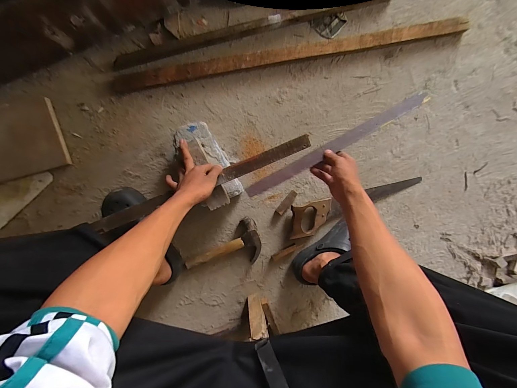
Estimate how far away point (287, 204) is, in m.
0.66
